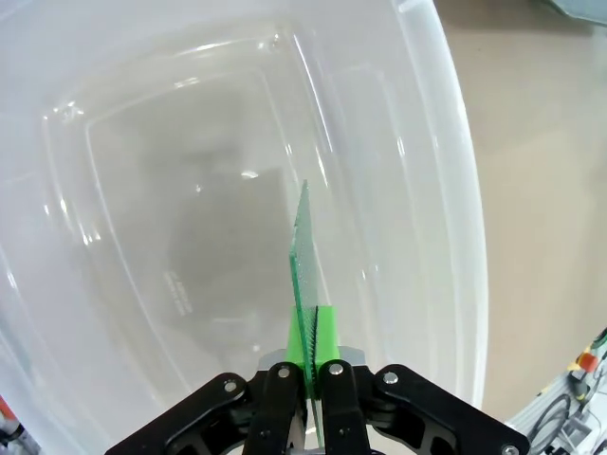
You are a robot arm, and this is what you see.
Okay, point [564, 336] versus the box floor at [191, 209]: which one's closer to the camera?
box floor at [191, 209]
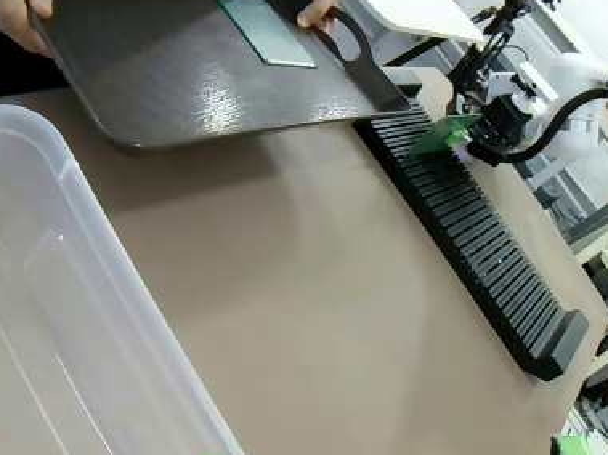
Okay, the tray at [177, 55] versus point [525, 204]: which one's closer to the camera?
tray at [177, 55]
